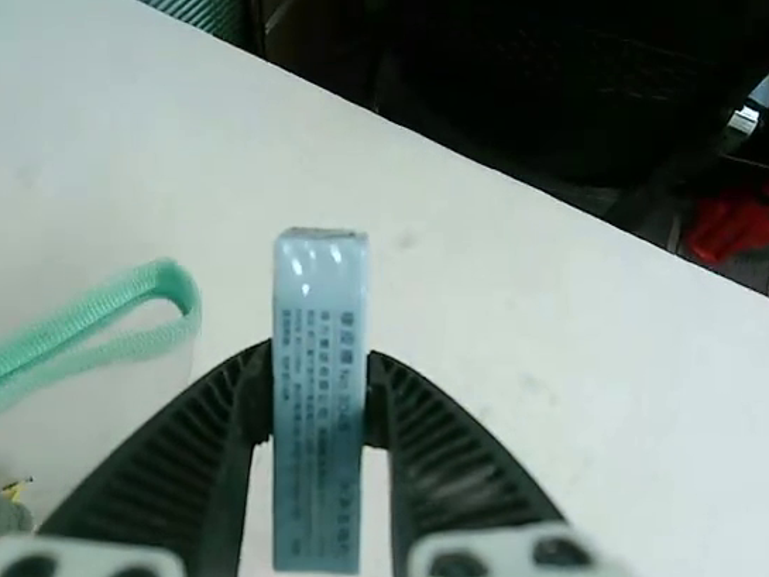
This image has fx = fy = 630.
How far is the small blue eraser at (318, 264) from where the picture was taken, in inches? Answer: Its depth is about 4.9 inches.
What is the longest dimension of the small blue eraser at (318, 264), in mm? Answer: About 74 millimetres, I think.
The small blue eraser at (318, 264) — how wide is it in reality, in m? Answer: Probably around 0.018 metres.
